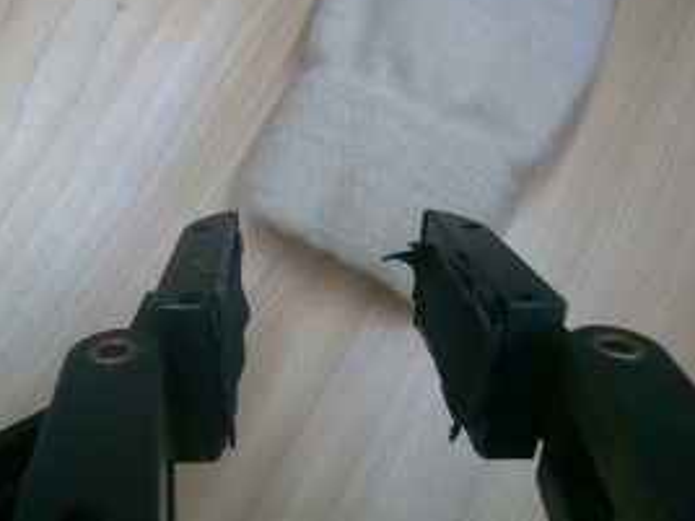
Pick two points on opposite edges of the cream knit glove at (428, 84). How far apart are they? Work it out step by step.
Actual size ≈ 8.3 cm
Edge pixels: (311, 26), (548, 145)
Size in pixels = √((548 - 311)² + (145 - 26)²) = 265 px
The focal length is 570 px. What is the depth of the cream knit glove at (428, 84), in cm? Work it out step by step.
Depth = focal length × actual size / size in pixels = 570 × 8.3 / 265 = 17.9 cm
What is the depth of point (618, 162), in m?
0.201
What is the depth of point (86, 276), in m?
0.165
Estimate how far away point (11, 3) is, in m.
0.187
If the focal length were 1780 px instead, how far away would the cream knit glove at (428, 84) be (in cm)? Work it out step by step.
Depth = focal length × actual size / size in pixels = 1780 × 8.3 / 265 = 55.8 cm
